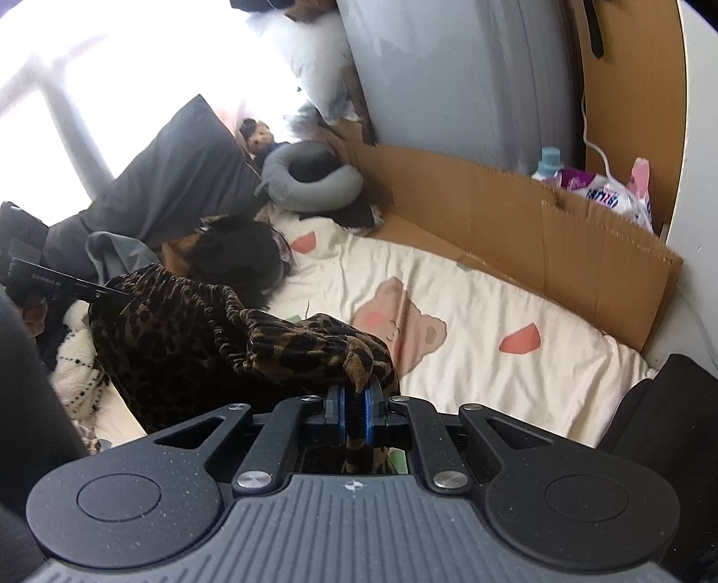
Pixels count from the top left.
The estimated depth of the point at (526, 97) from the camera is 0.478 metres.
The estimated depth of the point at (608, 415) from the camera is 0.342 metres.
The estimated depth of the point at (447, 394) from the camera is 0.471 metres.
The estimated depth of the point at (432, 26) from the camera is 0.452 metres.
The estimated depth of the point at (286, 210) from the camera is 0.911 metres.
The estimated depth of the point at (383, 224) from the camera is 0.905 metres.
